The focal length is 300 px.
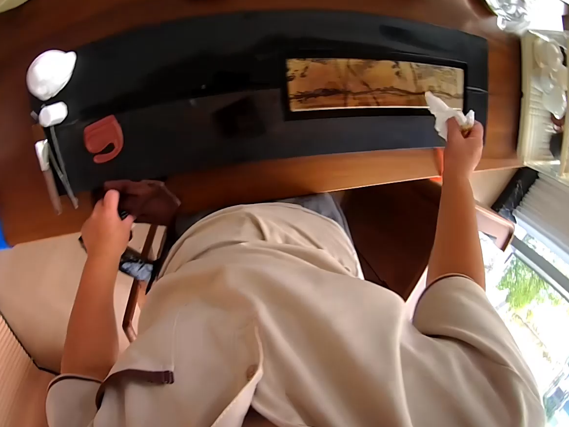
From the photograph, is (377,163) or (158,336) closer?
(158,336)

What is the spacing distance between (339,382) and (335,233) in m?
0.345

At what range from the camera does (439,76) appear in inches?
19.41

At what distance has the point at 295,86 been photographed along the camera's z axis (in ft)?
1.512

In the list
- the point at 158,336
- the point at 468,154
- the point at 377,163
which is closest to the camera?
the point at 158,336

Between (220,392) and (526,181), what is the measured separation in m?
2.457

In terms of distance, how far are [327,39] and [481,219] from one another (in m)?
0.816

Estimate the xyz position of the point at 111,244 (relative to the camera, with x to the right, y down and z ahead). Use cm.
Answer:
(-27.1, 4.8, 41.6)

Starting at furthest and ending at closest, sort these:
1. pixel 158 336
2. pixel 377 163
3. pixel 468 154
pixel 377 163 > pixel 468 154 > pixel 158 336

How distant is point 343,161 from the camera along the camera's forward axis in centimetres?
55.9

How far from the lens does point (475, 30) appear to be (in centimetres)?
48.6

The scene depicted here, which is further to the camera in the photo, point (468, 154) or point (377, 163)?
point (377, 163)

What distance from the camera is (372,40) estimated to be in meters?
0.453

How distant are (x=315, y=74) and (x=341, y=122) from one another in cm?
9.9

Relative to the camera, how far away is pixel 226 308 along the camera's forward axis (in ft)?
0.759

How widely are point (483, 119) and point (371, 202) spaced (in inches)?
31.46

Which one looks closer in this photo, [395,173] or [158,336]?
[158,336]

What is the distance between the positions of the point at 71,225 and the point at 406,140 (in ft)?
2.244

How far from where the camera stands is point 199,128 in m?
0.467

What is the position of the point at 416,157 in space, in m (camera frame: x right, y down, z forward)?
(0.287, -0.123, 0.603)

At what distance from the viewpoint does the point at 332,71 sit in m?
0.462

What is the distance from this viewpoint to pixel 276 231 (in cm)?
38.5

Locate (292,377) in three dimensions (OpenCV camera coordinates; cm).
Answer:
(0.5, 10.2, 16.8)
